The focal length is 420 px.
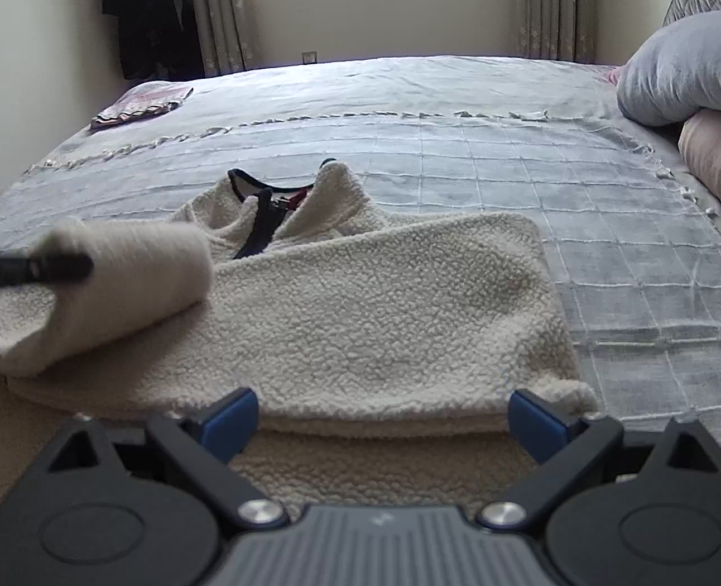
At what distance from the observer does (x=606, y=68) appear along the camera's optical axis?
1085 mm

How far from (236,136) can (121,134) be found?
1.487ft

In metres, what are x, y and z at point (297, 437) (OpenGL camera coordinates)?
(-0.038, -0.085, -0.232)

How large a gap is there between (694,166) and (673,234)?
223 millimetres

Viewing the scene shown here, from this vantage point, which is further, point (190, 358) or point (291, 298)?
point (291, 298)

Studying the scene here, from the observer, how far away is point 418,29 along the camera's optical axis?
1936mm

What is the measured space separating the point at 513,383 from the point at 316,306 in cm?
14.9

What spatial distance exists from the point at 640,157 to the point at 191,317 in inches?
26.04

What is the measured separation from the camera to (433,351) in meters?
0.260

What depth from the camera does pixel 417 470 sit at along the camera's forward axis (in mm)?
211

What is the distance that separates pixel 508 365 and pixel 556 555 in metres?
0.193

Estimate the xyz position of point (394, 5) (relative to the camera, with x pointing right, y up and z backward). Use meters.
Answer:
(0.164, 1.573, -1.870)

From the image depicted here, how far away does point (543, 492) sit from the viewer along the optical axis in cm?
6.0

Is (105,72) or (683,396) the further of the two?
(105,72)

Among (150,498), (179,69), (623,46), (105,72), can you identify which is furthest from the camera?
(179,69)

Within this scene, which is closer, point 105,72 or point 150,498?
point 150,498

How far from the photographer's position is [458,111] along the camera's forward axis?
697 millimetres

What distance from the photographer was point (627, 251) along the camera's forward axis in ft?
1.173

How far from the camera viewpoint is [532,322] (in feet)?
0.825

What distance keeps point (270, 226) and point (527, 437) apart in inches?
14.19

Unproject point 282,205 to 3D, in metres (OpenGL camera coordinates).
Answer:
(-0.084, 0.093, -0.430)

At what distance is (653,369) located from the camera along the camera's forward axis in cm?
25.4

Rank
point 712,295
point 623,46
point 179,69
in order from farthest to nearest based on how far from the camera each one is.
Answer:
point 179,69 > point 623,46 > point 712,295
